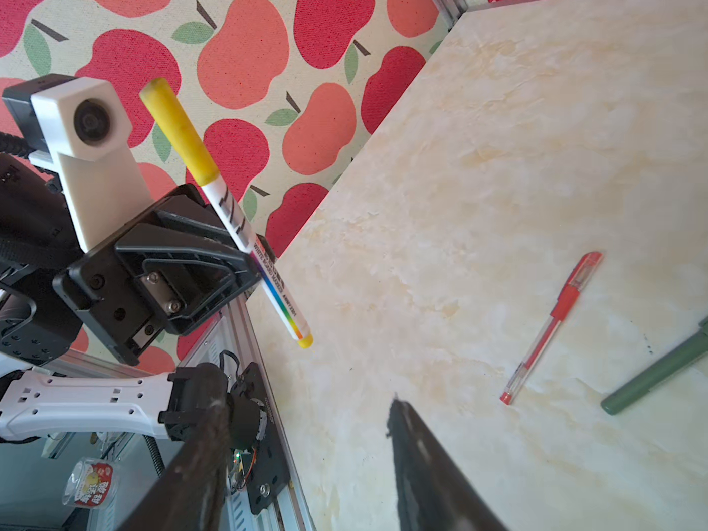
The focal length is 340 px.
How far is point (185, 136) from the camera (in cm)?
12.2
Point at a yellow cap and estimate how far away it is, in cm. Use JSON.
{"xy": [157, 95], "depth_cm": 11.5}
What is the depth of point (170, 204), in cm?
18.9
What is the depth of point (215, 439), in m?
0.09
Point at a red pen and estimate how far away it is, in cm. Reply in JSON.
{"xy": [588, 262], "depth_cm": 30.7}
